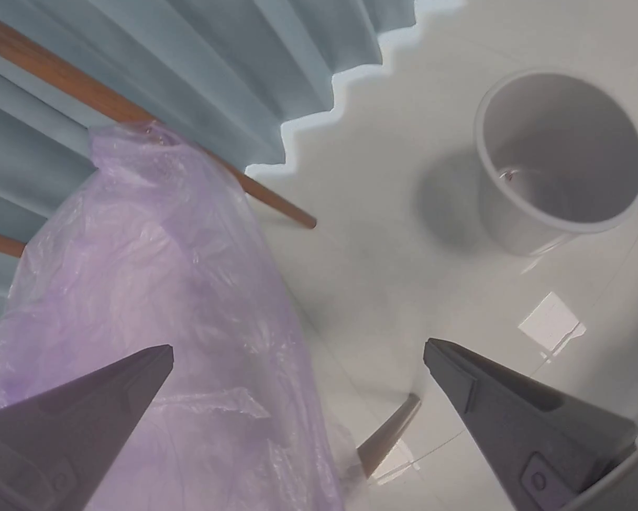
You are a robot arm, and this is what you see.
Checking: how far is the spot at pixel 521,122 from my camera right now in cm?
Close to 34.0 centimeters.
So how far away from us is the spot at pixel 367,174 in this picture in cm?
Close to 60.5 centimeters.
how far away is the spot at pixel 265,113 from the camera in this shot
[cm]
I'd estimate 63.2 centimeters.
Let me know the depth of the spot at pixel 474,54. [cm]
I'd estimate 53.6 centimeters.
